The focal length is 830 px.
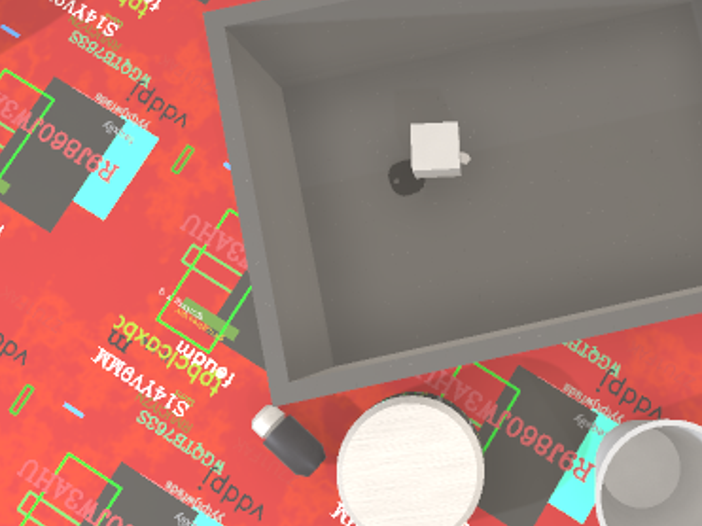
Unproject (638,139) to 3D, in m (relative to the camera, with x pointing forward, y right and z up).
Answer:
(0.502, 0.182, 0.078)

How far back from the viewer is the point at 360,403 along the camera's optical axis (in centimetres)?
52.4

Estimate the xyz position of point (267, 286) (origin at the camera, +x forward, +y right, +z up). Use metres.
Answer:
(0.415, -0.039, -0.011)

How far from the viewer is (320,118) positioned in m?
0.54

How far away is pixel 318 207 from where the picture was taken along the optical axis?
53.3 cm

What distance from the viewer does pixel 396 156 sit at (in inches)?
20.75

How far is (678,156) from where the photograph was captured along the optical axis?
0.50 m

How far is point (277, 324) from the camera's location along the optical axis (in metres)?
0.41

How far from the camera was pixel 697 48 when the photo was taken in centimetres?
49.9

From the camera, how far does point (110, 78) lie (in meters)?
0.56

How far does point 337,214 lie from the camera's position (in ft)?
1.74
